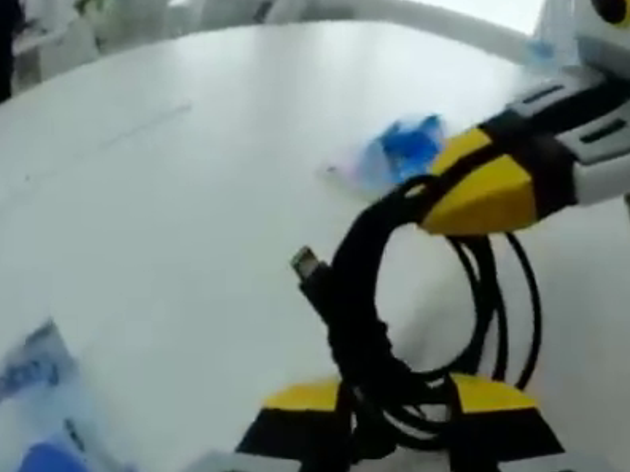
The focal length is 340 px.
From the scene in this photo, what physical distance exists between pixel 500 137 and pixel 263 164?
0.224 meters

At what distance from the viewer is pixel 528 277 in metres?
0.214

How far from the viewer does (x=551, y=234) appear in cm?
26.0

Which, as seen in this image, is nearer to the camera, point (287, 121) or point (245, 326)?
point (245, 326)

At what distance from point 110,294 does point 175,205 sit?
94 mm

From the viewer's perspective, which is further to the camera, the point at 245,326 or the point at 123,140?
the point at 123,140

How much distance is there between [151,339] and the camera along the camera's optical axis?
169 mm

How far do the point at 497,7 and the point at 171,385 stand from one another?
2.402m

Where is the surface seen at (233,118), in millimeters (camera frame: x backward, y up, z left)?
(-389, 141, 105)

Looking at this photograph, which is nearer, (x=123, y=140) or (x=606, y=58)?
(x=606, y=58)

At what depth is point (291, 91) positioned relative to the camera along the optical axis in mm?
479

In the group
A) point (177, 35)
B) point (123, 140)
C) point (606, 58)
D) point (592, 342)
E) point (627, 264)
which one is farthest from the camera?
point (177, 35)

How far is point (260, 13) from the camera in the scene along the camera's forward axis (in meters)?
2.164

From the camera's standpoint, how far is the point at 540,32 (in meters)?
1.451

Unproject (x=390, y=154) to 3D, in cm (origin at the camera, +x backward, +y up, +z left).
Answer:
(-27.0, 6.8, -6.1)

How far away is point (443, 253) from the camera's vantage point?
0.763 feet

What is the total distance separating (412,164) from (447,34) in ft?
7.133

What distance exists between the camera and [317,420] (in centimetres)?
8.0

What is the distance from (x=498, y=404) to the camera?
75 mm

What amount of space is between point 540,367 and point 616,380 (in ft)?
0.222

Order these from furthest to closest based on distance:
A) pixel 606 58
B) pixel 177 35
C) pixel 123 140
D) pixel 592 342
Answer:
1. pixel 177 35
2. pixel 123 140
3. pixel 592 342
4. pixel 606 58

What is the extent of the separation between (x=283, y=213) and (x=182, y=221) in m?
0.080

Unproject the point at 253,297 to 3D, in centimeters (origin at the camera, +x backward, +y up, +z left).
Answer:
(-19.7, -3.6, 3.7)
